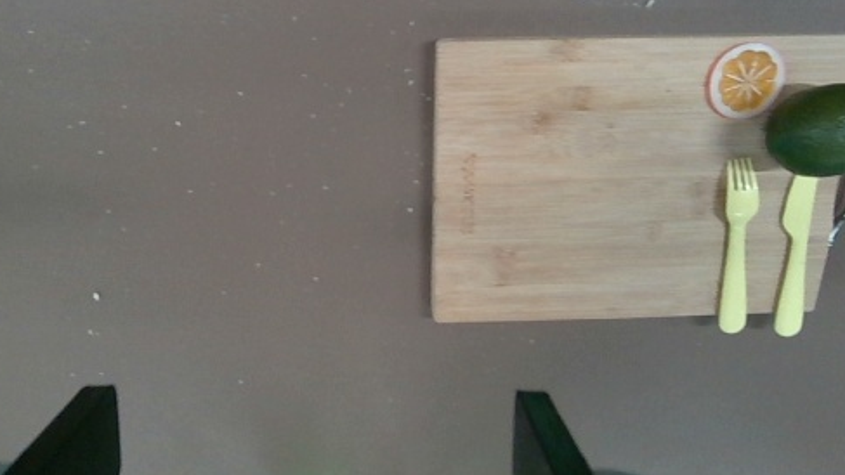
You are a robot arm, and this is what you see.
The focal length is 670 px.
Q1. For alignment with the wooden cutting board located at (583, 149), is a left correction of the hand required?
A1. No

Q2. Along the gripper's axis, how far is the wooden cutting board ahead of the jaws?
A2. ~36.0 cm

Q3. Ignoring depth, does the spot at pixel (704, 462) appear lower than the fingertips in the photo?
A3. Yes

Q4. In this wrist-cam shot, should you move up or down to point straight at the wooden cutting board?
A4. Up

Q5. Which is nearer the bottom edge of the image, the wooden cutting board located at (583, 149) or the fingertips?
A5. The fingertips

